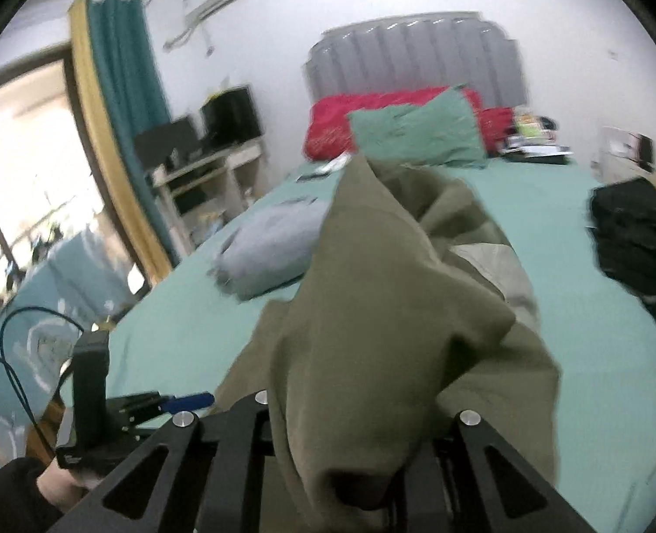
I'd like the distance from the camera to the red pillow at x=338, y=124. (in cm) Maybe 128.4 centimetres.
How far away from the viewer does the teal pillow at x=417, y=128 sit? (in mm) 963 millimetres from the camera.
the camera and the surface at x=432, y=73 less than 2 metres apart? yes
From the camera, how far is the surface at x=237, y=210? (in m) I'd estimate 1.836 metres.
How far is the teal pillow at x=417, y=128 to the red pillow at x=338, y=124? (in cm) It comes to 48.1 centimetres.
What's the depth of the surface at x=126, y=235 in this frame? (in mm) Maybe 1388 millimetres.
